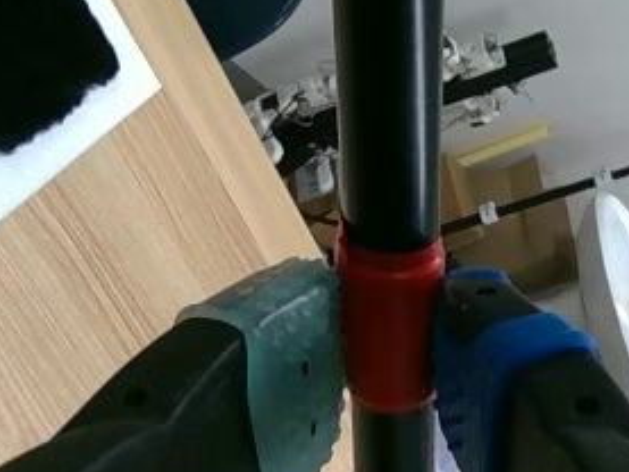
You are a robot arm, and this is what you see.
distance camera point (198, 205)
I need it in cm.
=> 57.2 cm
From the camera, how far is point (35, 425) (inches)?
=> 16.3 in
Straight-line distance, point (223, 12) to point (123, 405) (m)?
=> 0.596 m
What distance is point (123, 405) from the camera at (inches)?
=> 3.5 in
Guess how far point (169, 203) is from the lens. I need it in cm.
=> 54.6 cm
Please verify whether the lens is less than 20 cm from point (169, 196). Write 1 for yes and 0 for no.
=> 0
